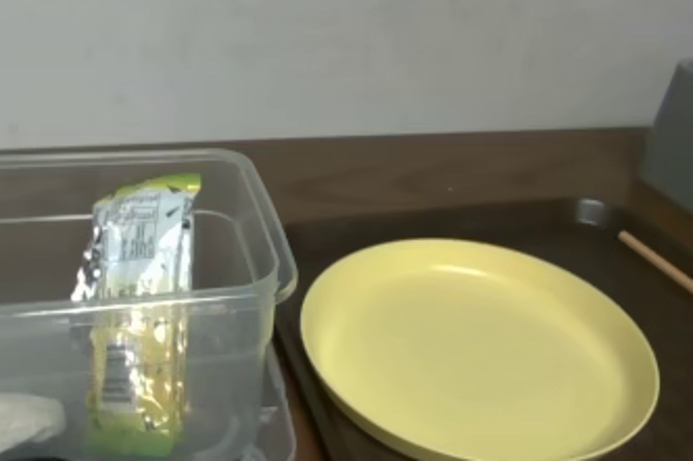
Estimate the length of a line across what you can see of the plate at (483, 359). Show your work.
Real size ≈ 18.0 cm
Edges: (302, 309), (651, 408)
Apparent size = √((651 − 302)² + (408 − 309)²) = 363 px
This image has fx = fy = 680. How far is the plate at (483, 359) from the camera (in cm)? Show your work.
Distance from the camera = focal length × real size ÷ apparent size = 680 × 18.0 ÷ 363 = 33.7 cm
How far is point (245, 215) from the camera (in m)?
0.313
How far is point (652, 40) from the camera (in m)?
0.650
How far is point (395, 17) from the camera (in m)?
0.586
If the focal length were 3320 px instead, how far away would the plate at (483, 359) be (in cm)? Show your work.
Distance from the camera = focal length × real size ÷ apparent size = 3320 × 18.0 ÷ 363 = 164.6 cm
